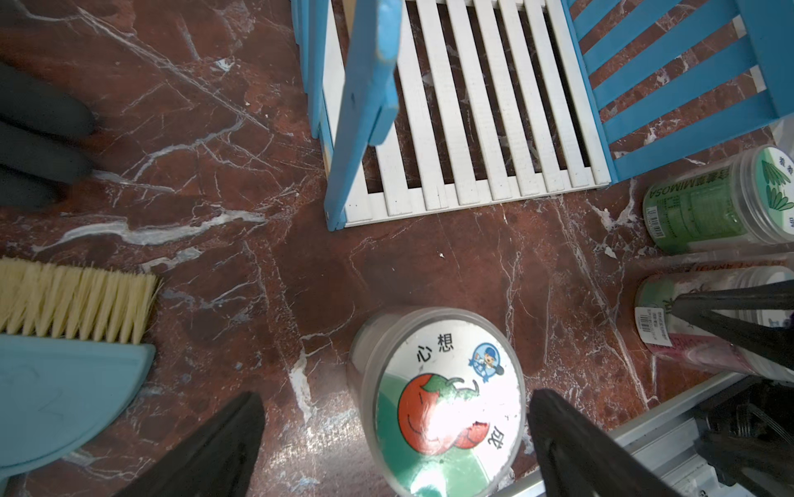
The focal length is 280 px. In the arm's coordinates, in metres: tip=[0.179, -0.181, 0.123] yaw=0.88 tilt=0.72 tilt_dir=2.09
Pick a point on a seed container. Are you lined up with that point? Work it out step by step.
Seed container: at (441, 404)
Going straight down, the gripper lands at: (375, 381)
Offset right in the image ~ 0.032 m
Offset up in the image ~ -0.012 m
Image right, in the arm's axes = (cos(yaw), sin(yaw)) = (cos(0.88), sin(0.88)) = (0.637, 0.771)
Image up, in the arm's axes = (-sin(yaw), cos(yaw)) = (-0.771, 0.637)
Move = offset right * image right + offset up * image up = 0.032 * (0.637, 0.771) + (-0.012) * (-0.771, 0.637) = (0.030, 0.017) m
Goal = tip + move = (0.179, -0.181) + (0.030, 0.017) = (0.209, -0.164) m
Length of the move = sqrt(0.030**2 + 0.017**2) = 0.034 m
Lined up (within 0.02 m)? 0.034 >= 0.02, so no
